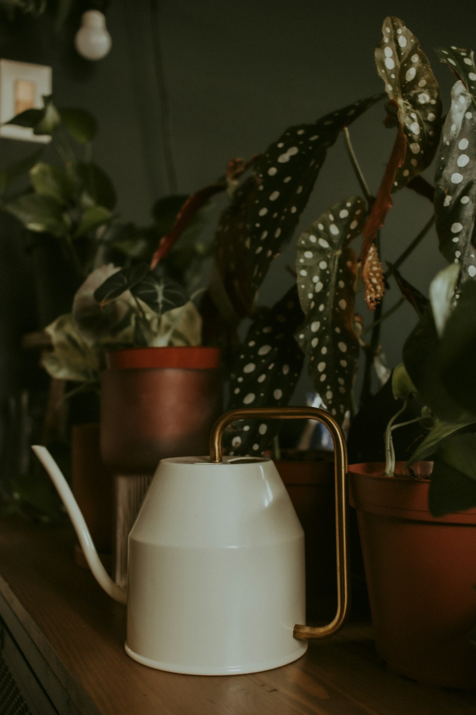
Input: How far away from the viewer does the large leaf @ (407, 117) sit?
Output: Roughly 0.701 m
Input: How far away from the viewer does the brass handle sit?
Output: Roughly 0.643 m
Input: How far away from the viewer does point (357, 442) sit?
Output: Roughly 0.771 m
